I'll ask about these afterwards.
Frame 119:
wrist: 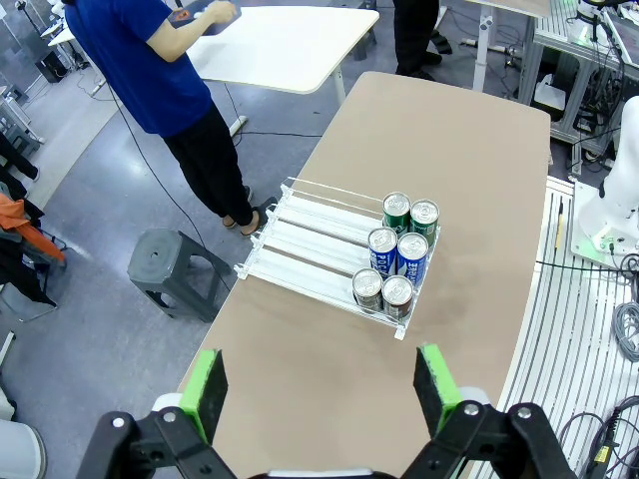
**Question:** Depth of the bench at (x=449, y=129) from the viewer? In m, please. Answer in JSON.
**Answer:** {"estimate_m": 0.869}

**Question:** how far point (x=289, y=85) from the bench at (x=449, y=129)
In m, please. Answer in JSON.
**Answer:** {"estimate_m": 0.541}

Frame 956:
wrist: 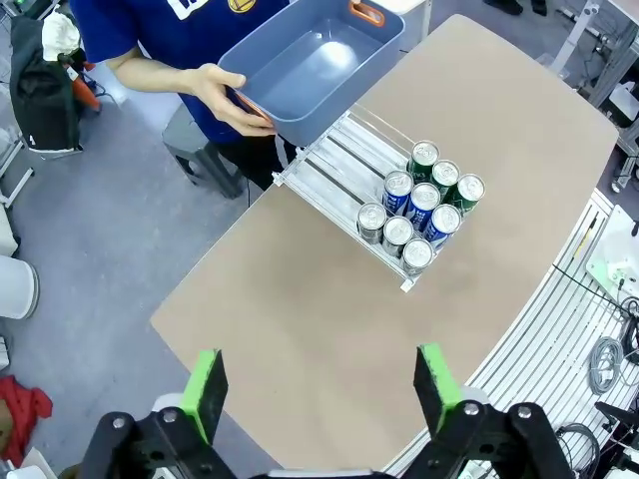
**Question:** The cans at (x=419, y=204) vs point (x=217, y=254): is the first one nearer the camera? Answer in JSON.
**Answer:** {"estimate": true}

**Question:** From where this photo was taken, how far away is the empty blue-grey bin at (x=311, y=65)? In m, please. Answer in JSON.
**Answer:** {"estimate_m": 0.584}

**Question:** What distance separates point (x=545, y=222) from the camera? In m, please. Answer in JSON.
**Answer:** {"estimate_m": 0.697}

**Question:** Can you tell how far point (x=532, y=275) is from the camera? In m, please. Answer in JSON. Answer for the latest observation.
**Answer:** {"estimate_m": 0.677}

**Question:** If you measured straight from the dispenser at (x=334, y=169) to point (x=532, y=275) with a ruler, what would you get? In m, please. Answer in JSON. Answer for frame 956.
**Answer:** {"estimate_m": 0.490}

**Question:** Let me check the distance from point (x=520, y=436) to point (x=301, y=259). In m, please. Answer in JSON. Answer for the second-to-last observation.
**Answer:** {"estimate_m": 0.697}

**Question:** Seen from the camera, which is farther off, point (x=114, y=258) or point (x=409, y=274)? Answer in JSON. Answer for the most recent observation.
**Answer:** {"estimate": "point (x=114, y=258)"}

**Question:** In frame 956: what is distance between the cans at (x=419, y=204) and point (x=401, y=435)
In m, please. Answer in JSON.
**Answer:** {"estimate_m": 0.453}

